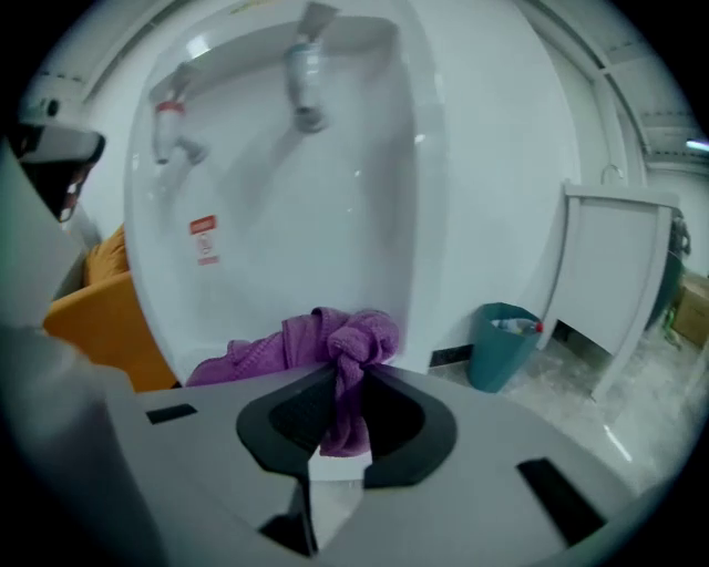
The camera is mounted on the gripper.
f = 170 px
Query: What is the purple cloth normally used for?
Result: Wiping or drying things
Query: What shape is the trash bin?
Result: It is like a bucket, wider at the top and narrower at the base.
Query: Guess how far point (x=489, y=218) is from the lens. [millimeters] No need to be exact.
Result: 452 millimetres.
Query: From this vantage point, how far off is the teal bin at pixel (x=504, y=343)? [millimeters] No need to be exact.
Result: 431 millimetres.
Query: Camera distance of point (x=497, y=284)? [millimeters] No need to be exact.
Result: 542 millimetres.
Query: Work out which of point (x=445, y=143) and point (x=494, y=328) is closer to the camera.
Result: Point (x=445, y=143).
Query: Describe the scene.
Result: A gripper holds a bunched purple cloth in front of a glossy white basin-like fixture with a red and white label. To the right are a teal trash bin and a white cabinet on a shiny grey floor. Something orange, like a piece of furniture, is on the left.
